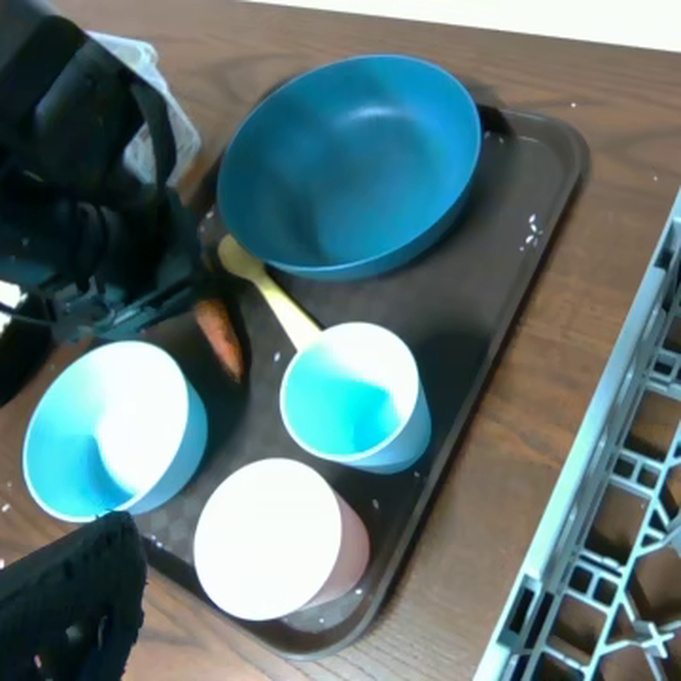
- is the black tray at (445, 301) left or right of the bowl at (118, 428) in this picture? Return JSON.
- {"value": "right"}
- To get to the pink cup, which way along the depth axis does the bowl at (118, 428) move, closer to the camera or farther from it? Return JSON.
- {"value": "closer"}
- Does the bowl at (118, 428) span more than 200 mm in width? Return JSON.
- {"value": false}
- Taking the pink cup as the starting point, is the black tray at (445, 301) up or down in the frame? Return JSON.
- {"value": "up"}
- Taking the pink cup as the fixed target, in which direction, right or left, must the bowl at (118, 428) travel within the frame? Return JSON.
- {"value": "right"}
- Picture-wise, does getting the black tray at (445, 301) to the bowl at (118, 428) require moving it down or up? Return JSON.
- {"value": "down"}
